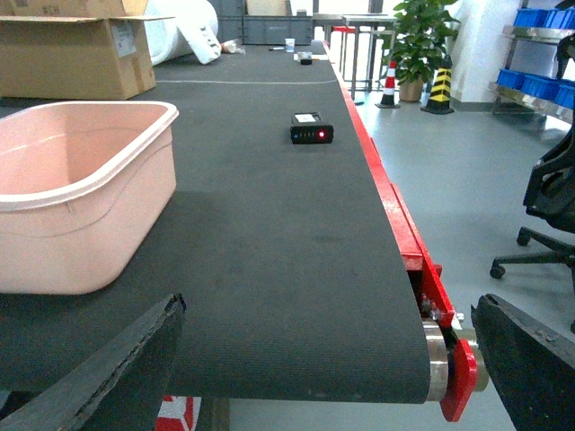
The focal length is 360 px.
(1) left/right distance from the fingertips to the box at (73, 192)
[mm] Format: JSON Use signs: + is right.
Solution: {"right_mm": -202}
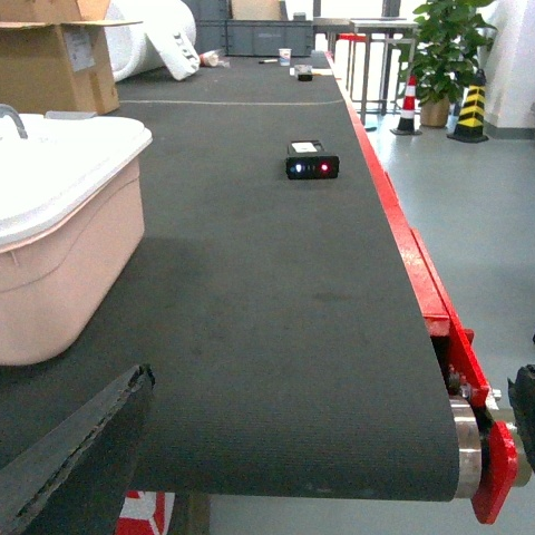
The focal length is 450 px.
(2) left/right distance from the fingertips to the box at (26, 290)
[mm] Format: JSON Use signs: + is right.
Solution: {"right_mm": -216}
